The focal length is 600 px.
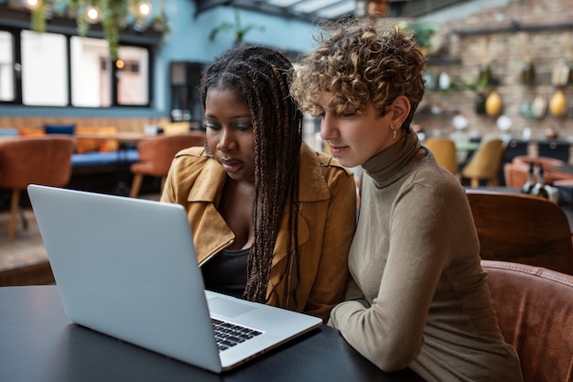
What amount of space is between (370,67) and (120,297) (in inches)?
21.6

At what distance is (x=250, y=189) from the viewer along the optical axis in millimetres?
1509

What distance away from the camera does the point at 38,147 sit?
198 inches

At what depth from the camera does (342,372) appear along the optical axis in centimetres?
86

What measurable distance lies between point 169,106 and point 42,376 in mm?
9535

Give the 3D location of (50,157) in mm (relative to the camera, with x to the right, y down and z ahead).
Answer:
(-2028, -291, 5125)

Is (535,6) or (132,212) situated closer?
(132,212)

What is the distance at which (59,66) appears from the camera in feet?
28.4

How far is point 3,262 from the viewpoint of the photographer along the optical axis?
416cm

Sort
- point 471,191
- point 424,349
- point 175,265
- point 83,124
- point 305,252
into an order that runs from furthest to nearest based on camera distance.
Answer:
1. point 83,124
2. point 471,191
3. point 305,252
4. point 424,349
5. point 175,265

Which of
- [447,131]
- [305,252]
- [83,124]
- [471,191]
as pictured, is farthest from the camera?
[447,131]

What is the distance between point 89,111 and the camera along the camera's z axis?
8922 mm

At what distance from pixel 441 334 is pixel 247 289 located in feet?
1.54

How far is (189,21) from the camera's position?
33.7 feet

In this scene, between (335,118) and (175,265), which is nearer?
(175,265)

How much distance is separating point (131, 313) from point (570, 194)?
7.35ft

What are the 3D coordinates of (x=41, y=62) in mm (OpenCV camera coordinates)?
(-3468, -1815, 8438)

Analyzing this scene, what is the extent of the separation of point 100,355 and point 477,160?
698 cm

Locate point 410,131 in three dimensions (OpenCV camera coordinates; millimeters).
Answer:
(229, -110, 1099)

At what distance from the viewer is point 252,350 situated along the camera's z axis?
905mm

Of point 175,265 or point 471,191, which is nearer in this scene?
point 175,265

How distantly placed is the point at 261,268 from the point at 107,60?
28.7 ft

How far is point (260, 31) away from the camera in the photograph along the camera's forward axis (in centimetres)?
1141
